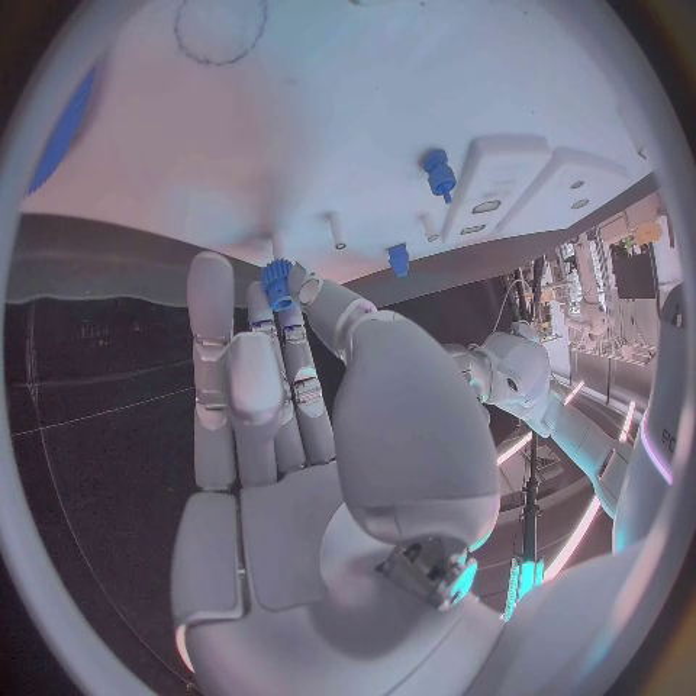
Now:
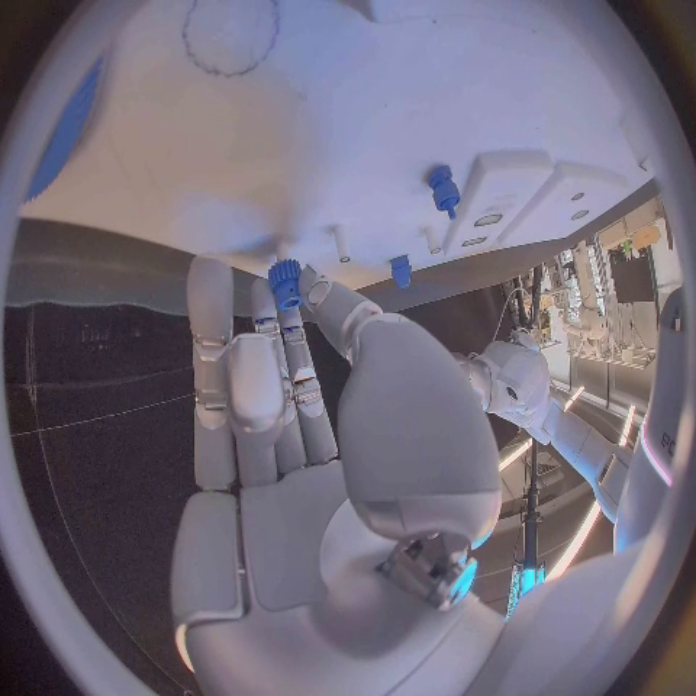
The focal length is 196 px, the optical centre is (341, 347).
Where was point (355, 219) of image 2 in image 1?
[350, 206]
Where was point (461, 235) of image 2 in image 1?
[459, 223]
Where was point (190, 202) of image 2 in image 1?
[183, 192]
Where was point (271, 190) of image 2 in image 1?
[263, 178]
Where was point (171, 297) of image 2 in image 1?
[169, 289]
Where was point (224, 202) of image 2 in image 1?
[216, 191]
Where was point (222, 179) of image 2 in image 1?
[213, 167]
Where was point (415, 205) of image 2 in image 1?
[410, 191]
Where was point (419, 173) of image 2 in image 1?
[413, 157]
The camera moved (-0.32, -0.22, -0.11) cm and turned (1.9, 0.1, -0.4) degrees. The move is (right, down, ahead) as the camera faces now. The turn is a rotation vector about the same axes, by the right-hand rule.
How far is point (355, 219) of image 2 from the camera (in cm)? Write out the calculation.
Same point in image 1: (350, 206)
Lens distortion: too large to triangulate
Depth ~ 11.7 cm
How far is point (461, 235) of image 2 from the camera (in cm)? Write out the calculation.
Same point in image 1: (459, 223)
Lens distortion: too large to triangulate
Depth ~ 14.0 cm
